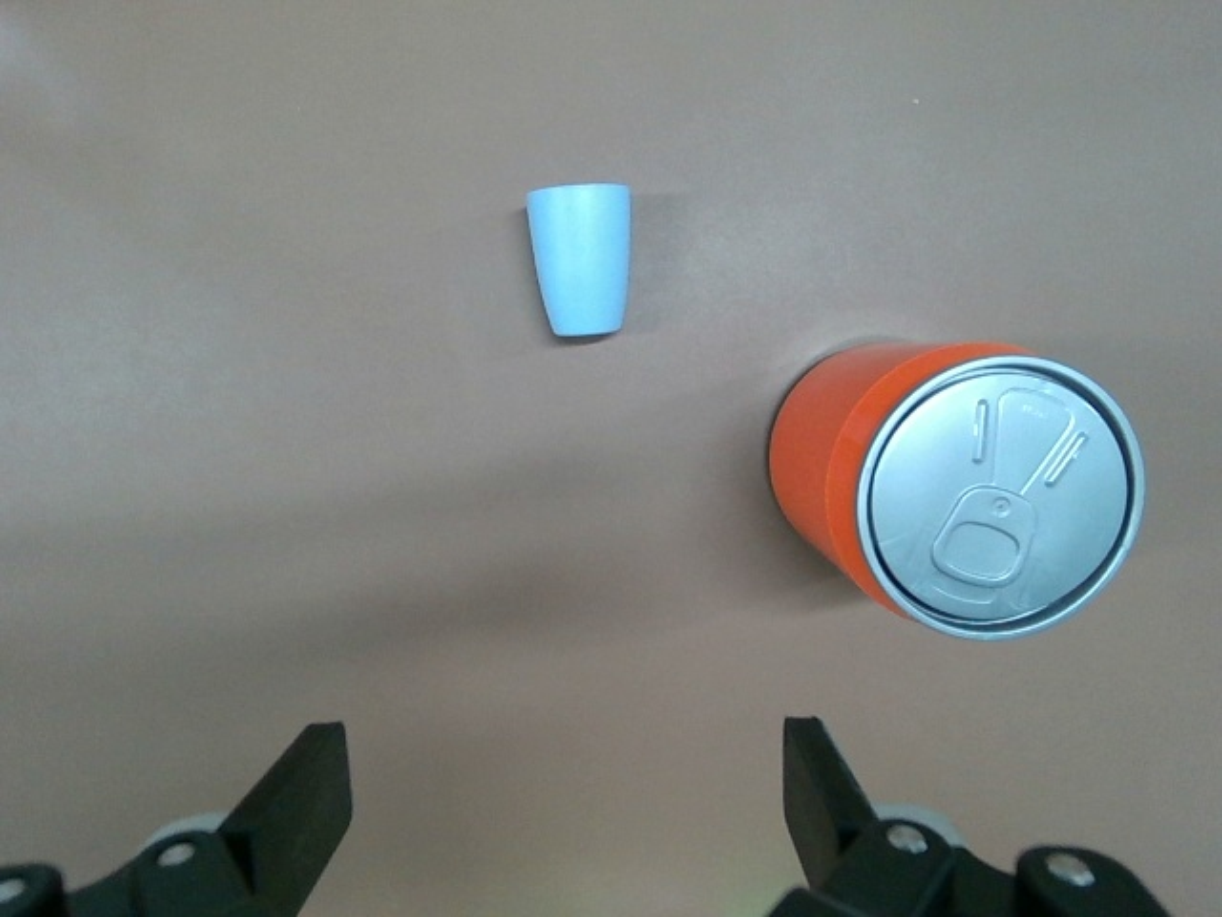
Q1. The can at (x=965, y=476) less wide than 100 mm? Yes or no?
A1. no

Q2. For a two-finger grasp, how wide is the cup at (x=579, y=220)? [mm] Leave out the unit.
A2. 71

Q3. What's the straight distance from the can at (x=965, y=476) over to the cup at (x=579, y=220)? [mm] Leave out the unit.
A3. 310

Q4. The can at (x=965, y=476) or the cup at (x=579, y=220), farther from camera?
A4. cup

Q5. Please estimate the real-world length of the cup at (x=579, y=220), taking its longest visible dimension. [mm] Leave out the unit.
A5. 109

